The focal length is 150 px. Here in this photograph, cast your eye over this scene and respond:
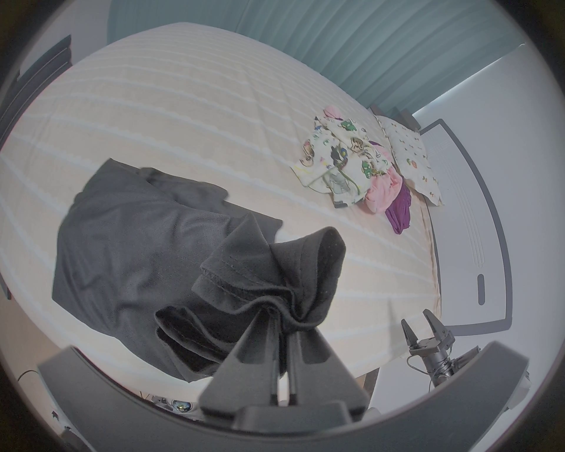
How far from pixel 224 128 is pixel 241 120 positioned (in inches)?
1.97

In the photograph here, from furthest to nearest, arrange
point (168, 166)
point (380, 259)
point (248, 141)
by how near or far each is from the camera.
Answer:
point (380, 259)
point (248, 141)
point (168, 166)

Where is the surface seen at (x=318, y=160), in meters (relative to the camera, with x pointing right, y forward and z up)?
(0.075, 0.293, 0.134)

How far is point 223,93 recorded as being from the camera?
0.911 feet

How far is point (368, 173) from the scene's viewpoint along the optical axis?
306mm

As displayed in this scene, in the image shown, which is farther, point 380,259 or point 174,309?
point 380,259

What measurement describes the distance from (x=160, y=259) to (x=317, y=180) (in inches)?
11.45

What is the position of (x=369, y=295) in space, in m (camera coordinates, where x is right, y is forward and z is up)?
(0.202, 0.303, -0.158)

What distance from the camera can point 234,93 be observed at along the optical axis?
0.963ft

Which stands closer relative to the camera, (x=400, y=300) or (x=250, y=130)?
(x=250, y=130)

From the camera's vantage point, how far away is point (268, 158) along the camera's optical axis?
0.278 meters

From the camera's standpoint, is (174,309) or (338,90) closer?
(174,309)

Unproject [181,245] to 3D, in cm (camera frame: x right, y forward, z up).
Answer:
(-11.1, 15.0, -2.2)

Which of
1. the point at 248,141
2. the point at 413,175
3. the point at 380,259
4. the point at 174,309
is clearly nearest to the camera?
the point at 174,309

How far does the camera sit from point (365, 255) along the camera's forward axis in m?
0.333

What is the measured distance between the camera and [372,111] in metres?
1.096

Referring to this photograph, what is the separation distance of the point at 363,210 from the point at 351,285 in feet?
0.674

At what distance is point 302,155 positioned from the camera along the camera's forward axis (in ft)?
1.064

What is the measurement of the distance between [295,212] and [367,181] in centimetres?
18.4

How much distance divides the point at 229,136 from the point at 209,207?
0.156m

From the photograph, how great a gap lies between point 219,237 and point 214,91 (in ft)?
1.171

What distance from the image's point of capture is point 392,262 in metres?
0.388

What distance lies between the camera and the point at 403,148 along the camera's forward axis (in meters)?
0.689
